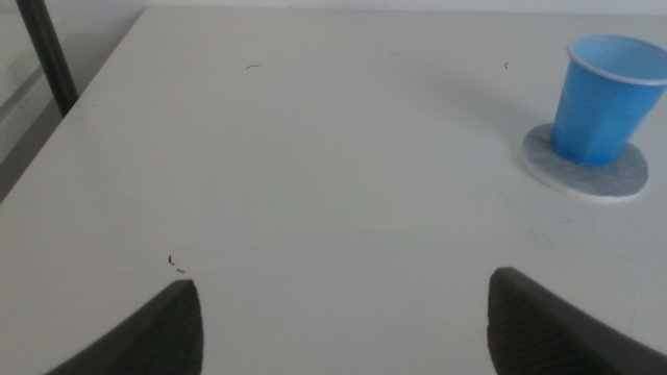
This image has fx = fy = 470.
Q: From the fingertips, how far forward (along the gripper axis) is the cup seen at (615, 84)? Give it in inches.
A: 7.8 in.
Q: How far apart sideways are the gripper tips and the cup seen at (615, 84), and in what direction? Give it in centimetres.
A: Right: 17.2 cm.
